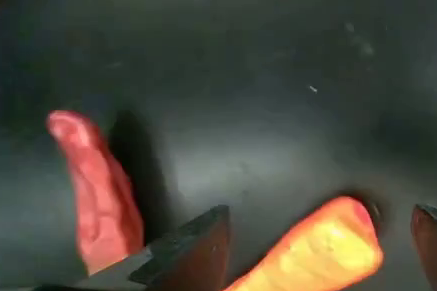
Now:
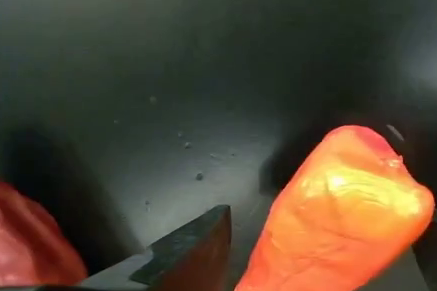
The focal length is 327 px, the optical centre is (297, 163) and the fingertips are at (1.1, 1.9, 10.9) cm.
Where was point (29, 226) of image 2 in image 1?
[120, 187]
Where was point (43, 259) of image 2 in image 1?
[124, 213]
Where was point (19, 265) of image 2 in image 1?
[111, 213]
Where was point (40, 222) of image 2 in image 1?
[126, 186]
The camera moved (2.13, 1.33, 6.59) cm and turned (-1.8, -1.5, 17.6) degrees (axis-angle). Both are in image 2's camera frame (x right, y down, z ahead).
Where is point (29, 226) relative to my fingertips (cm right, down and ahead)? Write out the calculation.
In image 1: (120, 187)
Lens distortion: small
Without the rotation = (120, 187) rotated by (1.8, 1.5, -17.6) degrees = (145, 227)
Parallax in x = 145 - 29 = 116 px
Pixels from centre = 145 - 297 = -152 px
Depth = (focal length * move right - pixels from centre * move ahead) / parallax = (327 * 2.13 - (-152) * 6.59) / 116 = (696.51 - (-1001.68)) / 116 = 1698.19 / 116 = 14.6 cm
Right of the camera: about -12.1 cm
Down from the camera: about 2.9 cm
From the fingertips = (right, down, depth) - fingertips = (-12.1, 2.9, 14.6) - (1.1, 1.9, 10.9) = (-13.2, 1.0, 3.7) cm
Between the fingers? no
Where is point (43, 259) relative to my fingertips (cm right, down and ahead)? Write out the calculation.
In image 1: (124, 213)
Lens distortion: small
Without the rotation = (124, 213) rotated by (1.8, 1.5, -17.6) degrees = (157, 250)
Parallax in x = 157 - 43 = 114 px
Pixels from centre = 157 - 297 = -140 px
Depth = (focal length * move right - pixels from centre * move ahead) / parallax = (327 * 2.13 - (-140) * 6.59) / 114 = (696.51 - (-922.6)) / 114 = 1619.11 / 114 = 14.2 cm
Right of the camera: about -11.2 cm
Down from the camera: about 4.2 cm
From the fingertips = (right, down, depth) - fingertips = (-11.2, 4.2, 14.2) - (1.1, 1.9, 10.9) = (-12.3, 2.3, 3.3) cm
Between the fingers? no
